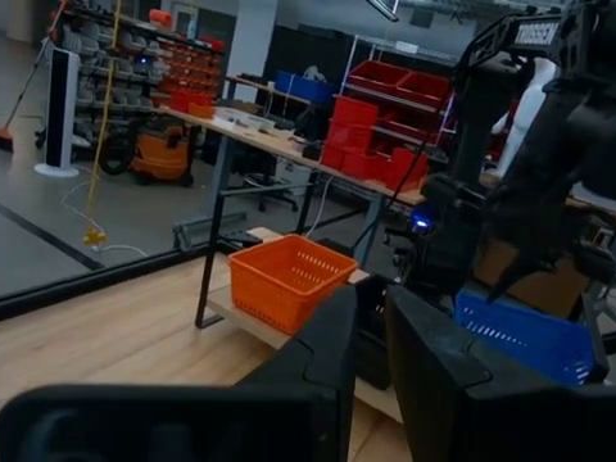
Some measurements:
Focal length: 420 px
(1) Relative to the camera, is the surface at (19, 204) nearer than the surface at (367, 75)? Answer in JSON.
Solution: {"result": true}
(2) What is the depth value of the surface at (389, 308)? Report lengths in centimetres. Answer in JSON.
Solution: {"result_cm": 10}
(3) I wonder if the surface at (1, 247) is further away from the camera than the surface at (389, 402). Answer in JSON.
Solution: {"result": true}
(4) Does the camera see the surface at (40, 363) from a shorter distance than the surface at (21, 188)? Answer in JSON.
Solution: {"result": true}
